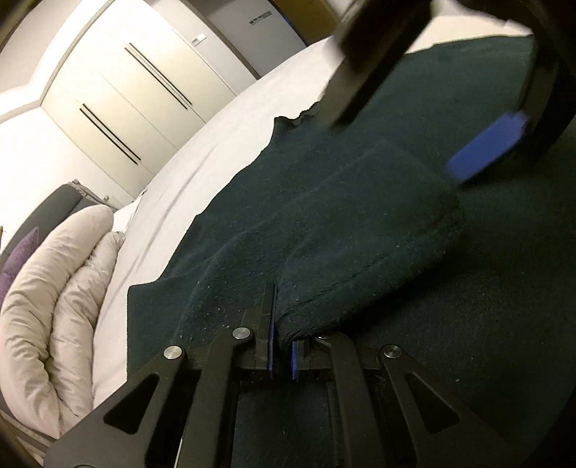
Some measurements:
The range from the camera to the surface at <225, 94> is 1.71 m.
The surface at <189, 116> lies at a distance from the surface at <418, 187> of about 2.13 m.
The distance from the camera to the surface at <418, 187> is 0.12 m.
The distance from the camera to the surface at <428, 279> is 0.10 m.
Checking the surface at <189, 116> against the surface at <255, 45>, the one with less depth is the surface at <189, 116>.
